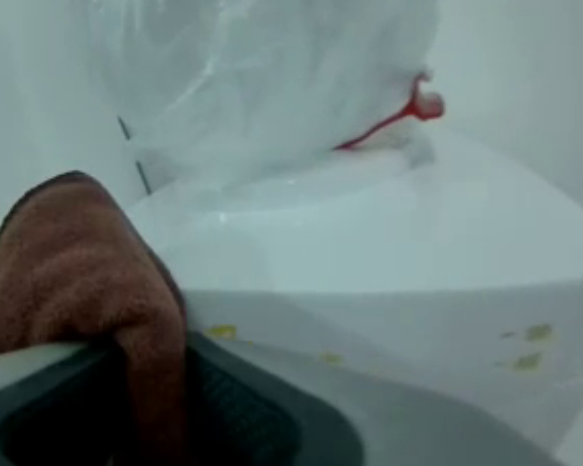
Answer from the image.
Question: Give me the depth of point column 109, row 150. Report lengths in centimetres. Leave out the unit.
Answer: 42.4

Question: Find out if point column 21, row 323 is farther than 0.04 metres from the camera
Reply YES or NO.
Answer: YES

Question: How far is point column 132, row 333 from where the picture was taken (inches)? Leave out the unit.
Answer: 3.3

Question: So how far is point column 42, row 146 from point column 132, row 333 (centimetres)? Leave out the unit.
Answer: 60.4

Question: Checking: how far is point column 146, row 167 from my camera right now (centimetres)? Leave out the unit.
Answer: 41.7

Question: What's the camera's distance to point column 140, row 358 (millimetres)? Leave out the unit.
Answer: 83

